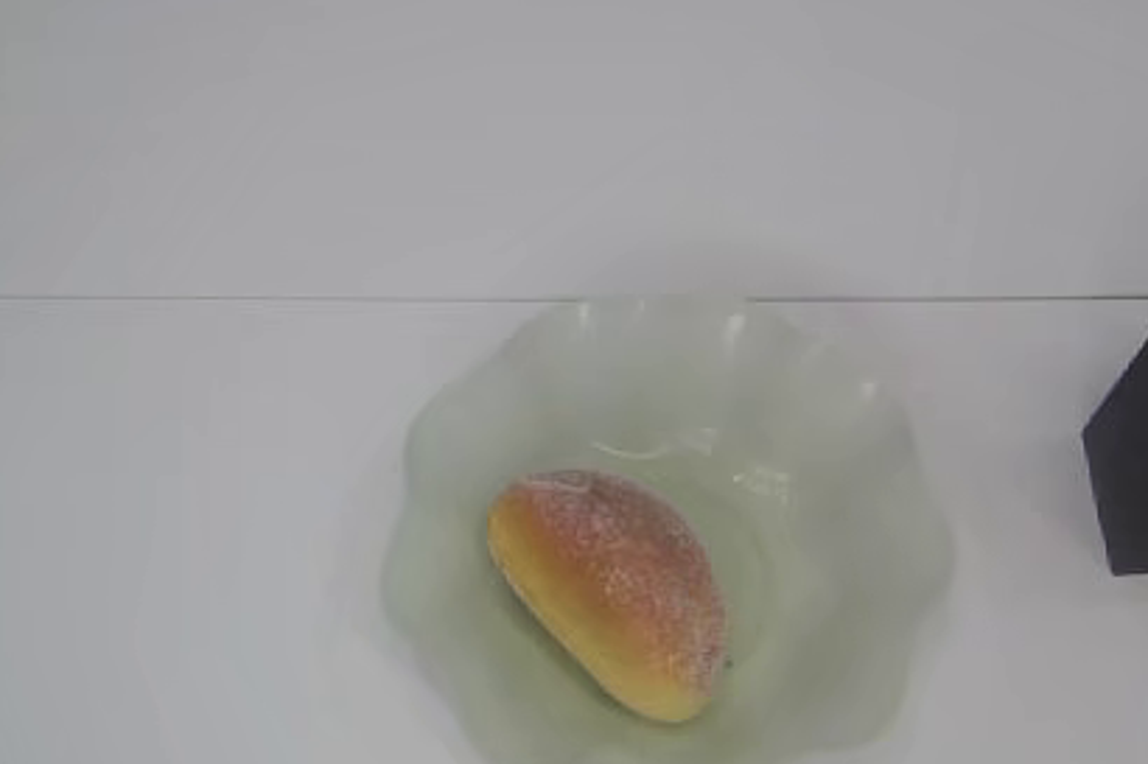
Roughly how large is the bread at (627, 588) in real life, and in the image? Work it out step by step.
Actual size ≈ 11.0 cm
Opposite edges: (518, 478), (715, 676)
Size in pixels = √((715 − 518)² + (676 − 478)²) = 279 px
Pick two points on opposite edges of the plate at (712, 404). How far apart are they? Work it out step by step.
Actual size ≈ 20.7 cm
Opposite edges: (407, 502), (936, 598)
Size in pixels = √((936 − 407)² + (598 − 502)²) = 538 px
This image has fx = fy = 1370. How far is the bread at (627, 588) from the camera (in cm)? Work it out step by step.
Depth = focal length × actual size / size in pixels = 1370 × 11.0 / 279 = 54.0 cm
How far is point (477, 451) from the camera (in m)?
0.56
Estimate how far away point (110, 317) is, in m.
0.62
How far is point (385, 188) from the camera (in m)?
0.65
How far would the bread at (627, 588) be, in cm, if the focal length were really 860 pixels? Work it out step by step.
Depth = focal length × actual size / size in pixels = 860 × 11.0 / 279 = 33.9 cm
